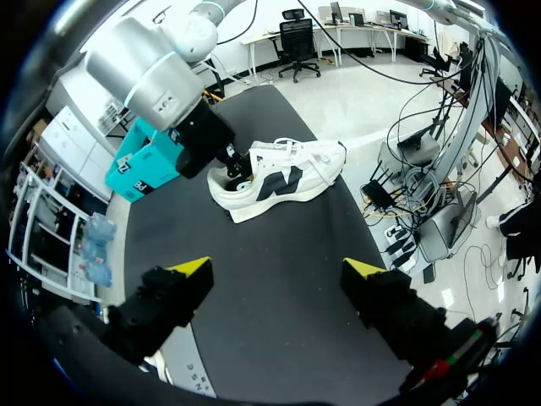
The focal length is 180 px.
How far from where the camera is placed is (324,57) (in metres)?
2.504

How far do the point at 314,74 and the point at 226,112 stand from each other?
7.504 ft

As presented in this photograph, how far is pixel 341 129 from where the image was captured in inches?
57.88

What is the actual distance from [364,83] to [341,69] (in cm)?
57.9

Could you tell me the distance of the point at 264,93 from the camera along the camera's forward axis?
0.647 m

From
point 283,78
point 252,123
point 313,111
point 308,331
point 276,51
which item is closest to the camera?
point 308,331

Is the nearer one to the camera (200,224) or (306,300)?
(306,300)

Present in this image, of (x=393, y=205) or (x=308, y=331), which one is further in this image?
(x=393, y=205)

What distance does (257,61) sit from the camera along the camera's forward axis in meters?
2.494

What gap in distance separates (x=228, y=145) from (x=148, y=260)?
41.1 cm

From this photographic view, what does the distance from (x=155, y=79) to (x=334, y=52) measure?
3148 mm

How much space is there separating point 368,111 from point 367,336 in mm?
1935

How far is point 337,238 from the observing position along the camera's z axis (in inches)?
12.23

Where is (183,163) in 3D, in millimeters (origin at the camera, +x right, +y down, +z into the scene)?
(-141, -54, 245)

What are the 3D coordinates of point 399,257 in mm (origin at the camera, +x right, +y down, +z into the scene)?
(656, 307, 730)

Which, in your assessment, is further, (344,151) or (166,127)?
(344,151)

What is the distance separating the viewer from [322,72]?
84.80 inches

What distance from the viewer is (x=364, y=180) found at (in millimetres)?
1041

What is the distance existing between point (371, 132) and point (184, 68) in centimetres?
163.4

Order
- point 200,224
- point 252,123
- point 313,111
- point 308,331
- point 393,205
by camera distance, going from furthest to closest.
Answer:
point 313,111 > point 393,205 > point 252,123 > point 200,224 > point 308,331

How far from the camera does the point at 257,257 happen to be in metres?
0.332

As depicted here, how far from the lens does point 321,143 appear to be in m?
0.353

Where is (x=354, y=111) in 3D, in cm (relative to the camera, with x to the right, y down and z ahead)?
(83.3, -91.3, 155.8)
